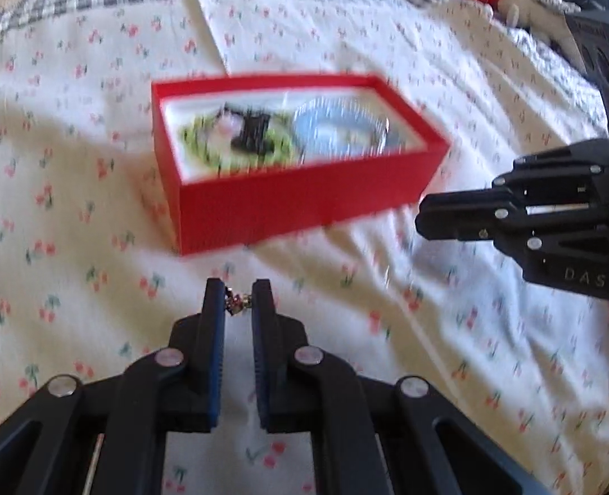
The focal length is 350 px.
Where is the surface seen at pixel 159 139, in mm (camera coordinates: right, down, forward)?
(-80, -60, 175)

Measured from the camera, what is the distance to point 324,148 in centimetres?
19.6

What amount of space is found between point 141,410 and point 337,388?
0.04 m

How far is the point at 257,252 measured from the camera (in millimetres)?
193

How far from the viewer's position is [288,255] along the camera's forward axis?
0.20 m

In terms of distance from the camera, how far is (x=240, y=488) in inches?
4.80

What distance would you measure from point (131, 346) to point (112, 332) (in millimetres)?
12

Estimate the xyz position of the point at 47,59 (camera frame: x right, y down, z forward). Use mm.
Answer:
(-234, -173, 220)

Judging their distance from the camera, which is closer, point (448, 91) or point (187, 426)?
point (187, 426)

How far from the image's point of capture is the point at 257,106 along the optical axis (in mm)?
209

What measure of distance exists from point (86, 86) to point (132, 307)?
20.9 cm

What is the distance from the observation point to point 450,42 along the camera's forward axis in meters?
0.46

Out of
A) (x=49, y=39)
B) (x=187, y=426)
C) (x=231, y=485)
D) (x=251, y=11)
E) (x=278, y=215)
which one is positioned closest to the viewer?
(x=187, y=426)

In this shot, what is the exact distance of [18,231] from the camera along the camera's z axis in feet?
0.49

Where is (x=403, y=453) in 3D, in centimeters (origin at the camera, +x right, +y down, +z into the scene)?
(2.3, 4.3, 6.2)

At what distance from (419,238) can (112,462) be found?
0.720 feet

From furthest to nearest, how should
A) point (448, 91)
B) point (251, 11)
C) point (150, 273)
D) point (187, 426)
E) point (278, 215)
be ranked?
point (448, 91), point (251, 11), point (278, 215), point (150, 273), point (187, 426)

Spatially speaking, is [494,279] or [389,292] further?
[494,279]

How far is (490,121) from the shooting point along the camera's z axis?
358 mm

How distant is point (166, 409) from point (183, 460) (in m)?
0.08

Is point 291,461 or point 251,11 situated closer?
point 291,461

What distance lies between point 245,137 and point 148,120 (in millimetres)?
95

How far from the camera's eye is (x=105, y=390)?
0.07m
